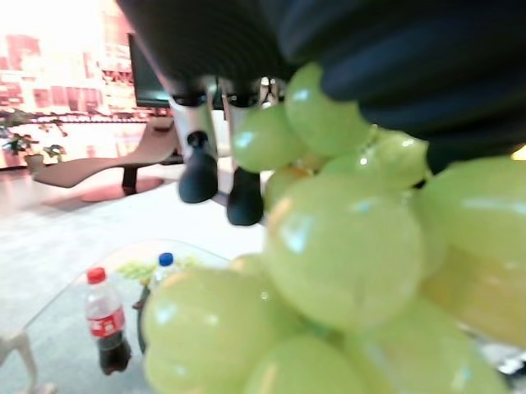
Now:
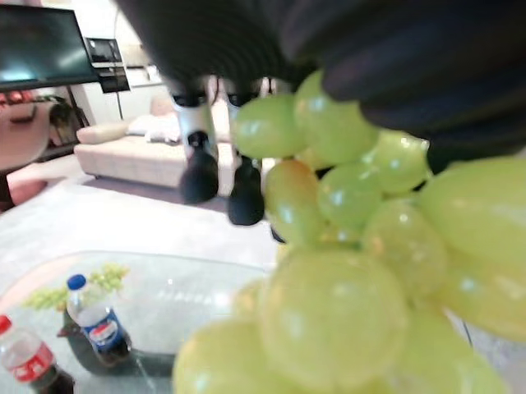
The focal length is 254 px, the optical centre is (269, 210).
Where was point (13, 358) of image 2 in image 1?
[95, 310]
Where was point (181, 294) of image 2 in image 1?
hidden
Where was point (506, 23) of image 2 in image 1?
on the gripper
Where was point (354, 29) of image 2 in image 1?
on the gripper
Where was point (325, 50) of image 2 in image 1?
on the gripper
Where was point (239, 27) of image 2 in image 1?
on the gripper
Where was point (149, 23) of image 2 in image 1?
on the gripper
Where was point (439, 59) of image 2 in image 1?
on the gripper
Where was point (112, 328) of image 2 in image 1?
hidden
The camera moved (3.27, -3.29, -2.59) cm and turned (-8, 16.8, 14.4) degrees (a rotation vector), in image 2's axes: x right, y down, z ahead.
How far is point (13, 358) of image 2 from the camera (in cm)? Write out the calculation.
In image 1: (95, 310)
Lens distortion: too large to triangulate
Estimated depth ≈ 40.6 cm
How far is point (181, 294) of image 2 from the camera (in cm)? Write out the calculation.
In image 1: hidden, so can't triangulate
Estimated depth ≈ 72.0 cm
